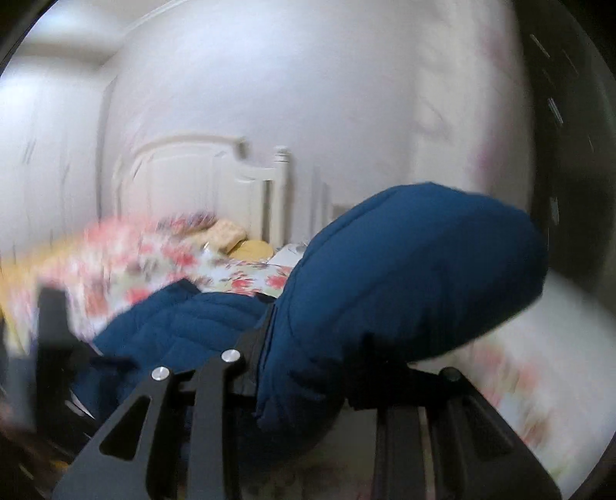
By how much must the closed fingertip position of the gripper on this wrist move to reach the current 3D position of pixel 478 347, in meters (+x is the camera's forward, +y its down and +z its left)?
(0.206, 0.142, -0.322)

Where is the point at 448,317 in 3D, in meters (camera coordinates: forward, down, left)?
(0.066, 0.021, -0.046)

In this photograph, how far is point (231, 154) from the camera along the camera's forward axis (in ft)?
4.139

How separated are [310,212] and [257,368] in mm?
1268

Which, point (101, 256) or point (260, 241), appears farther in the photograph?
point (260, 241)

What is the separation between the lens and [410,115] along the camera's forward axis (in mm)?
1055

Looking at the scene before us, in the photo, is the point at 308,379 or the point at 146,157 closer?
the point at 308,379

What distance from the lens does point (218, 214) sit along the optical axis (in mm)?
1388

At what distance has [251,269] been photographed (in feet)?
2.007

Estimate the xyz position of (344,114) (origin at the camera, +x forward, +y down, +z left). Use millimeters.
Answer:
(1132, -754, -207)

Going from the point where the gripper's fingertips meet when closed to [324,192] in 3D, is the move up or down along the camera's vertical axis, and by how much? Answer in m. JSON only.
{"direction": "up", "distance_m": 0.363}

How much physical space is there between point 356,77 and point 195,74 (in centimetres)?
109.7

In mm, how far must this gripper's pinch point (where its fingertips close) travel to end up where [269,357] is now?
49

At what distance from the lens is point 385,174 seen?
46.85 inches

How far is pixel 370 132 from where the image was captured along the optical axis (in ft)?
3.732

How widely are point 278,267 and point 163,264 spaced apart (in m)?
0.314

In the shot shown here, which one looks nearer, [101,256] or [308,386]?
[308,386]

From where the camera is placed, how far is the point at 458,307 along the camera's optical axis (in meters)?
0.064

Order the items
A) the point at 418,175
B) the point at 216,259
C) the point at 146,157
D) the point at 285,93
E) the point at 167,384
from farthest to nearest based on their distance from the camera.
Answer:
the point at 146,157, the point at 285,93, the point at 418,175, the point at 216,259, the point at 167,384

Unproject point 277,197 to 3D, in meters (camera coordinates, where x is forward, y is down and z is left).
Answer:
(1.272, -0.303, 0.163)

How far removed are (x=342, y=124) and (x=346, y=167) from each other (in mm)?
252

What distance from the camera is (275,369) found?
0.257ft

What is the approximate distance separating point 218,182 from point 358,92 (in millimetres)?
975

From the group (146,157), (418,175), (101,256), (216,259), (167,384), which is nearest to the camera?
(167,384)

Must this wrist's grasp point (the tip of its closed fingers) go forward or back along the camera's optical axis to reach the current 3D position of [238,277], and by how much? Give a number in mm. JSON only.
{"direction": "forward", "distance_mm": 434}

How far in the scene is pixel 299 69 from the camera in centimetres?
108.3

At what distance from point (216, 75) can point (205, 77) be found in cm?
9.4
